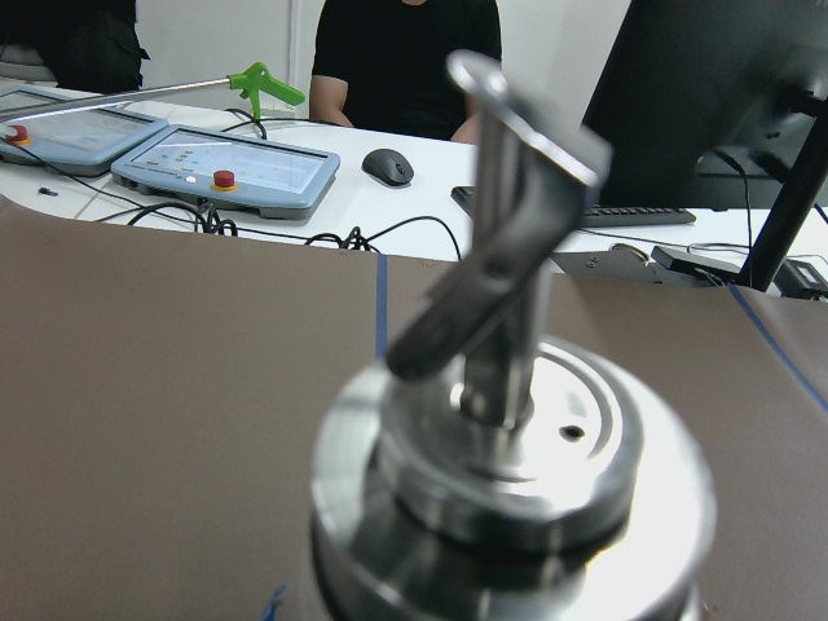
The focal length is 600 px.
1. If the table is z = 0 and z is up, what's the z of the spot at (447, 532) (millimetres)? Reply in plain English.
Measured up from the table, the spot at (447, 532) is at 178 mm.
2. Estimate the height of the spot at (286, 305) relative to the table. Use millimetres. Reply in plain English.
Relative to the table, the height of the spot at (286, 305) is 0 mm.
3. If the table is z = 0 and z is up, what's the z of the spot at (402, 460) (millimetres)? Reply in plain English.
Measured up from the table, the spot at (402, 460) is at 187 mm.
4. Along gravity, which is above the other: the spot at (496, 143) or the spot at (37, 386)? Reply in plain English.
Of the spot at (496, 143) and the spot at (37, 386), the spot at (496, 143) is higher.
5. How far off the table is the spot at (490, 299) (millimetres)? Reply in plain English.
The spot at (490, 299) is 237 mm above the table.
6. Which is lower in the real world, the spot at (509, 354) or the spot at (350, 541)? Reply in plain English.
Of the spot at (509, 354) and the spot at (350, 541), the spot at (350, 541) is lower.
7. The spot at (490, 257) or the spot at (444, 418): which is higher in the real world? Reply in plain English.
Of the spot at (490, 257) and the spot at (444, 418), the spot at (490, 257) is higher.
